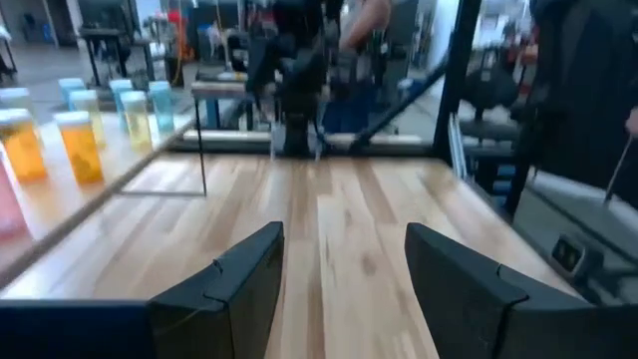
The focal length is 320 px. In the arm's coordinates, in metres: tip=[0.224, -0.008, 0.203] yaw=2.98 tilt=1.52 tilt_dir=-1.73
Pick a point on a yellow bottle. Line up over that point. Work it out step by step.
Yellow bottle: at (74, 121)
Going straight down, the gripper lands: below the image
Gap right in the image ≈ -0.220 m
Gap up in the image ≈ 0.176 m
Image right, in the arm's axes = (cos(yaw), sin(yaw)) = (cos(2.98), sin(2.98)) = (-0.987, 0.161)
Image up, in the arm's axes = (-sin(yaw), cos(yaw)) = (-0.161, -0.987)
Move = gap right × image right + gap up × image up = -0.220 × (-0.987, 0.161) + 0.176 × (-0.161, -0.987) = (0.189, -0.209) m
New position = tip + move = (0.224, -0.008) + (0.189, -0.209) = (0.413, -0.217) m
Length of the move = √(0.189² + (-0.209)²) = 0.282 m
Lined up before moving (within 0.02 m)? 0.282 ≥ 0.02, so no
